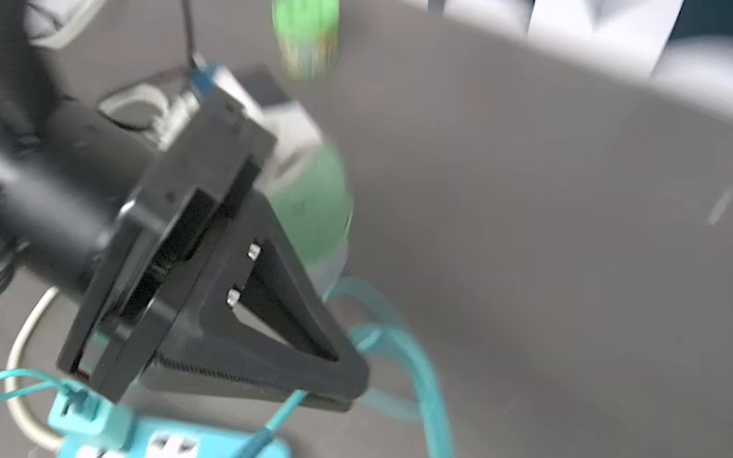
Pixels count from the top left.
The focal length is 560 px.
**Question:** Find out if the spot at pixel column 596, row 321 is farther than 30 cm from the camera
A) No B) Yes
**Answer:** B

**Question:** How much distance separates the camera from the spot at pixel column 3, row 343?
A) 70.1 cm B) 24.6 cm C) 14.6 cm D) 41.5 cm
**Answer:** D

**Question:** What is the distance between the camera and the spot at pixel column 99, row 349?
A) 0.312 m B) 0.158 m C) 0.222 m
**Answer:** B

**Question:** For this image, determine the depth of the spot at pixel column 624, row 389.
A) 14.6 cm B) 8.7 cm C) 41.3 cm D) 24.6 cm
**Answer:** C

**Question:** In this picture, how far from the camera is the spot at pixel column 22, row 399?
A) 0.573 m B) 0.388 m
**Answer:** B

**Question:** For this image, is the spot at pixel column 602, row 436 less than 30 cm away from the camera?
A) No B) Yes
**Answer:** A

